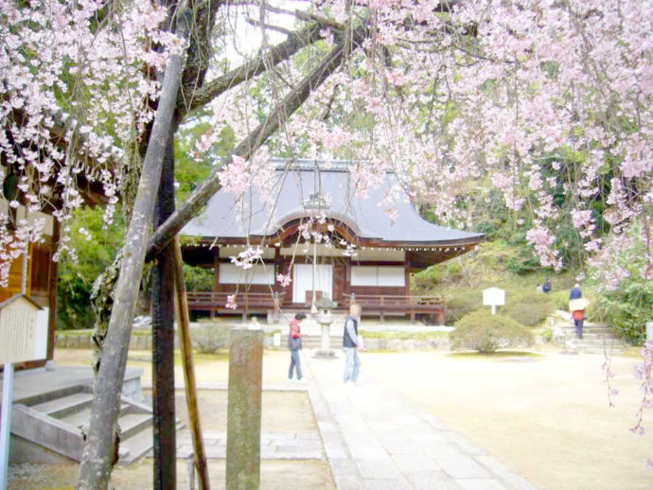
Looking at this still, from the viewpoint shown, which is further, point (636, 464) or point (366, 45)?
point (636, 464)

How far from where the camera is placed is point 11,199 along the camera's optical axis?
18.0ft

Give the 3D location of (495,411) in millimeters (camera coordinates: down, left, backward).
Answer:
(2042, -2066, -6324)

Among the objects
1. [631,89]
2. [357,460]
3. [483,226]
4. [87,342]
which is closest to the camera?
[631,89]

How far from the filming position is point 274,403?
6711 mm

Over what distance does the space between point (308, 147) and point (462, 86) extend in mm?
1225

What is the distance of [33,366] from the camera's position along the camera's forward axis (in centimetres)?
676

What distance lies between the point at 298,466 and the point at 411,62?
10.3 ft

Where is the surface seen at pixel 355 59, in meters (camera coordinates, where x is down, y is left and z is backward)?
(-1.35, -0.21, -3.77)

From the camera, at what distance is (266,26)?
99.1 inches

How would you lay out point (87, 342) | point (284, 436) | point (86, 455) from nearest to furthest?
point (86, 455) < point (284, 436) < point (87, 342)

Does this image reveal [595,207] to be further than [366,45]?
Yes

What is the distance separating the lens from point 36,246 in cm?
712

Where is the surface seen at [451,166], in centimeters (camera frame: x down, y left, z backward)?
(-87, -138, -568)

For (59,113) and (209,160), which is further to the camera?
(209,160)

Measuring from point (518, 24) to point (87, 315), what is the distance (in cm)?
1870

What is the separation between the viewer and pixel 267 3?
2.55 metres

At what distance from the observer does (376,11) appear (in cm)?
231

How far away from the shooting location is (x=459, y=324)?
13.5 metres

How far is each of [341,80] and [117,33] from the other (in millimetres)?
1388

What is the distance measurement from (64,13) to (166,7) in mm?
833

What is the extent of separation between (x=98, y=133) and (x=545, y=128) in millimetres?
4942

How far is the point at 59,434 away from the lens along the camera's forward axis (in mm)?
4184
